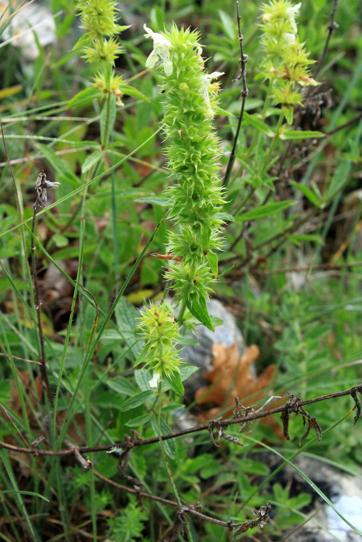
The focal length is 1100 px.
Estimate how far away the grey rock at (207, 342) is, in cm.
78.6
